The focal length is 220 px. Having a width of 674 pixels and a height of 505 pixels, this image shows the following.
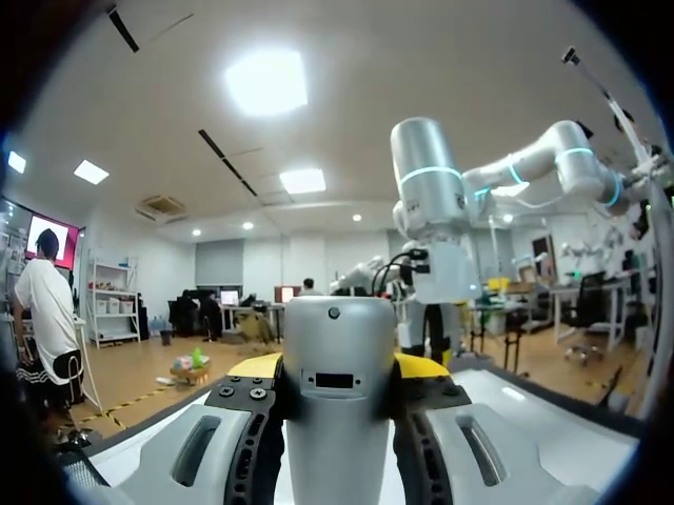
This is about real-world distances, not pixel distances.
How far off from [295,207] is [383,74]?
285.4cm

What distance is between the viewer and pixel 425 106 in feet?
5.50

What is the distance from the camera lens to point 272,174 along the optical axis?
2837mm

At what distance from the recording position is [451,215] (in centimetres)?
25.3

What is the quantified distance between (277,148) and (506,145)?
2.87m

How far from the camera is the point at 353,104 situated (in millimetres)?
1716

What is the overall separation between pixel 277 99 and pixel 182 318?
15.930ft

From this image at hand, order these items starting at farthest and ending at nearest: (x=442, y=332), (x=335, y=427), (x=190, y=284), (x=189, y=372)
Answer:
(x=190, y=284)
(x=189, y=372)
(x=442, y=332)
(x=335, y=427)

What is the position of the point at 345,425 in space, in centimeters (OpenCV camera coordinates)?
(0.1, 6.3, 6.8)

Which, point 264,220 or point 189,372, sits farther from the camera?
point 264,220

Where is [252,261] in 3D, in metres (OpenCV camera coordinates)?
(-2.097, 0.021, 4.885)

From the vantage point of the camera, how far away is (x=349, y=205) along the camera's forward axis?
3.92m

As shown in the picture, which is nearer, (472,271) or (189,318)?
(472,271)

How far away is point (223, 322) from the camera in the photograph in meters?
4.42

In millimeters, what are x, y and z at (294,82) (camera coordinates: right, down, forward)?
(-388, -1430, 1336)

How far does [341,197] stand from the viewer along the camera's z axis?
3.75m

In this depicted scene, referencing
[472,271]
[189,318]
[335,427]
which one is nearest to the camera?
[335,427]

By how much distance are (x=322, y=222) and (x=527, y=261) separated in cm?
428.3

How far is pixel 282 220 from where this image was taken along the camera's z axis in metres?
4.38

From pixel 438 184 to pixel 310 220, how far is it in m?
4.33

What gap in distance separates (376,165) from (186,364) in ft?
10.98

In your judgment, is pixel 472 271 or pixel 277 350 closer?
pixel 472 271

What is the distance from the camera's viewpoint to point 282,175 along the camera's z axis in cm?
285.5
